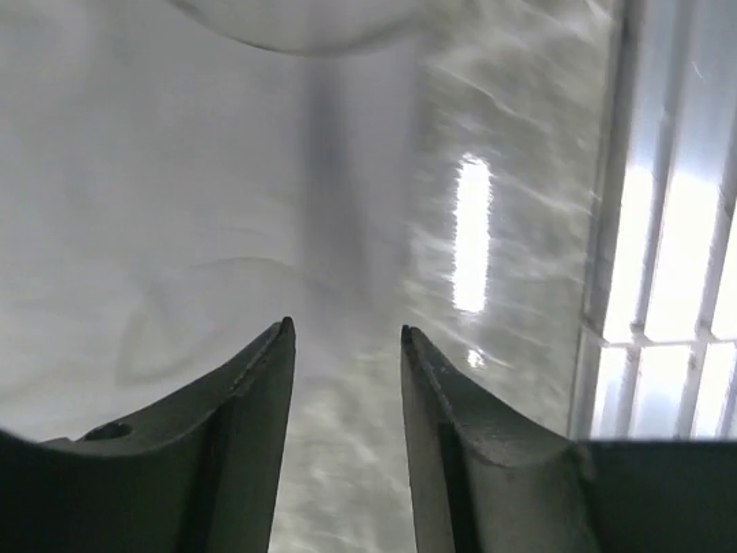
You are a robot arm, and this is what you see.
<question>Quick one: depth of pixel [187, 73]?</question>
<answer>194 mm</answer>
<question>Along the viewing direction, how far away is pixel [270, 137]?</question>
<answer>202 mm</answer>
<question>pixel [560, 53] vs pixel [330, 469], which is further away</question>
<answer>Pixel [330, 469]</answer>
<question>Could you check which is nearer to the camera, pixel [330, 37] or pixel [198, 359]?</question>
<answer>Pixel [330, 37]</answer>
